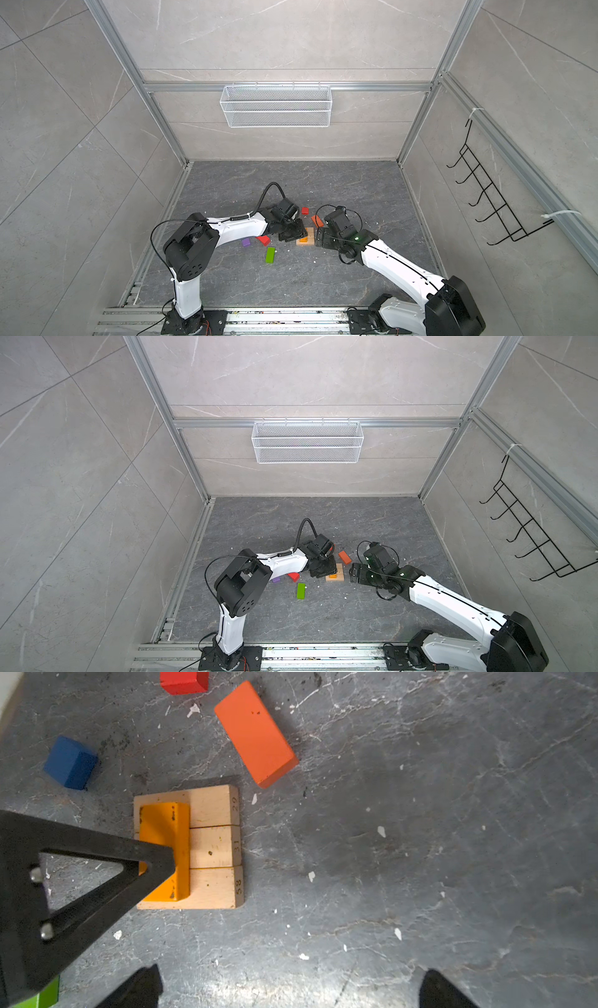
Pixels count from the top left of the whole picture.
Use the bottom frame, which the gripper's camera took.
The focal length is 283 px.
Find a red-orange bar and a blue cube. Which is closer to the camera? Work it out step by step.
Red-orange bar: pixel (256, 734), depth ≈ 18.0 cm
Blue cube: pixel (70, 762), depth ≈ 21.7 cm
Compare the depths: 18.0 < 21.7
Answer: red-orange bar
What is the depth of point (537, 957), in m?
0.148
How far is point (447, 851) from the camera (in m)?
0.161
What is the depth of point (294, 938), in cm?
18.0
